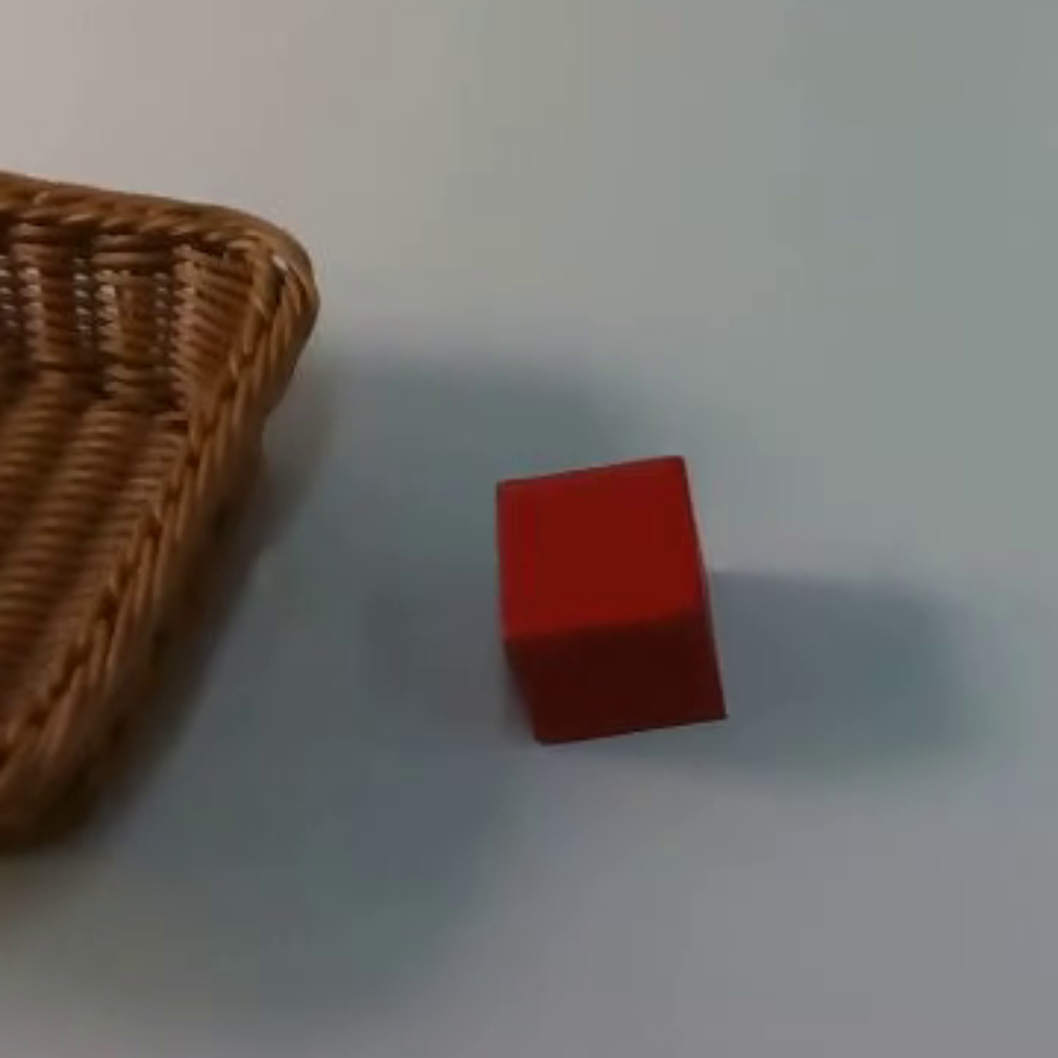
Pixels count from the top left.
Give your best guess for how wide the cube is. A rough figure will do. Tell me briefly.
About 49 millimetres, judging by the image.
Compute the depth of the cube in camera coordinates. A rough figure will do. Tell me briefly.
About 423 millimetres from the camera.
